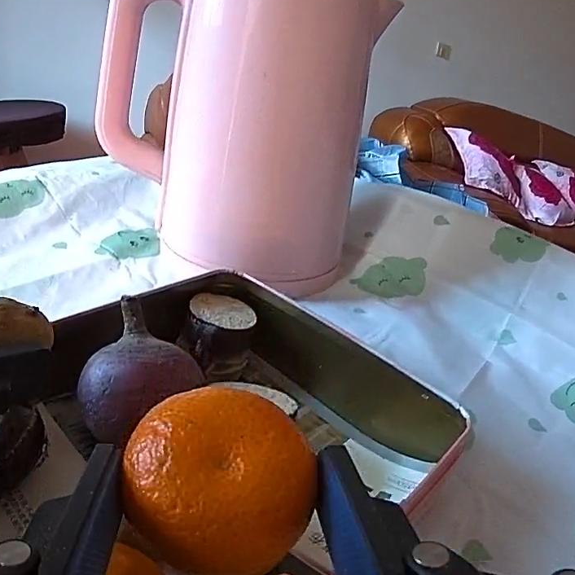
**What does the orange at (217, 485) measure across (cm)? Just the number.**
4.5

